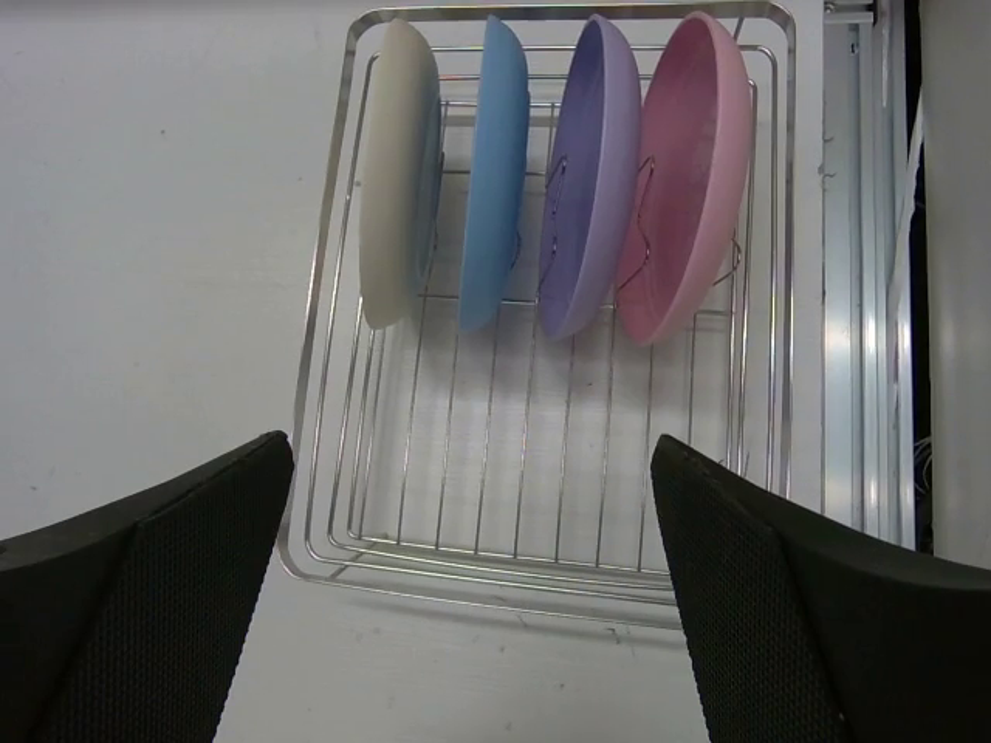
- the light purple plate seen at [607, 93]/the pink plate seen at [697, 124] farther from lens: pink plate
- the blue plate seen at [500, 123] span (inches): 6.6
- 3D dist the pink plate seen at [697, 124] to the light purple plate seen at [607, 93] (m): 0.087
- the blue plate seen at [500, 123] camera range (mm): 311
